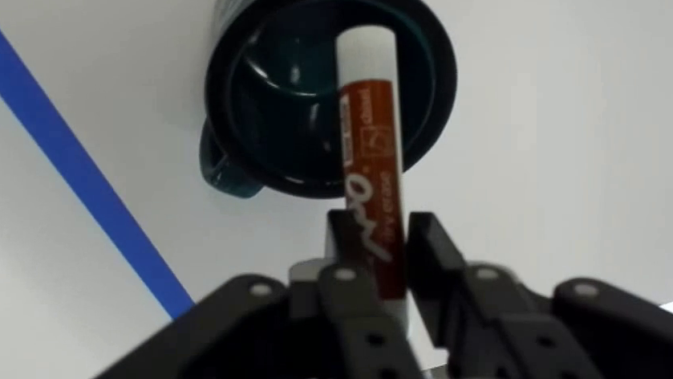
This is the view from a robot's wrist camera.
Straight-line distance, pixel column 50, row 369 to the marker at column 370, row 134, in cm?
approx. 41.0 cm

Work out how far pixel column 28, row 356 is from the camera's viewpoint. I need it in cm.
approx. 44.1 cm

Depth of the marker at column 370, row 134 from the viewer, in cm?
approx. 16.5 cm

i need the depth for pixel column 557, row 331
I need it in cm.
approx. 10.5 cm

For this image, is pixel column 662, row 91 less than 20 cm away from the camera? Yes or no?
no

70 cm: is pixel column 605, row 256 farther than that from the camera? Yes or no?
no

